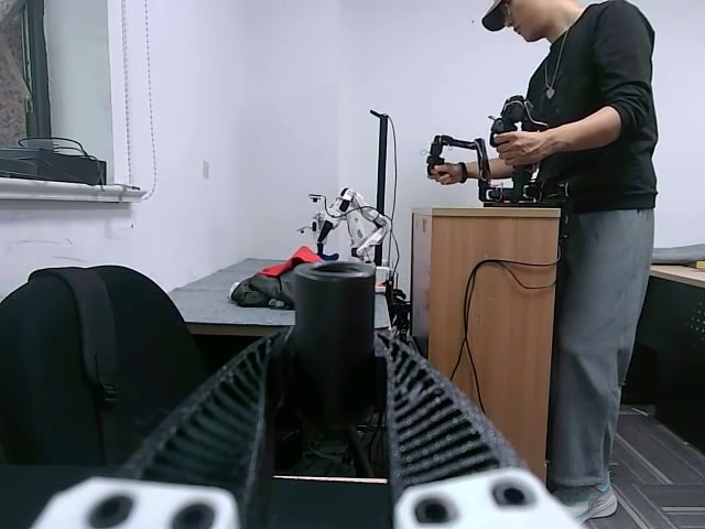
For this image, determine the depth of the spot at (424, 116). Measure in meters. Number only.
2.07
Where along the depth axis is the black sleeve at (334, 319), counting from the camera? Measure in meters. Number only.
0.12
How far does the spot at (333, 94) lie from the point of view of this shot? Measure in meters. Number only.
2.03
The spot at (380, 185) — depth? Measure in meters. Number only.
1.57
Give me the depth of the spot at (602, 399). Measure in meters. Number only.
1.29
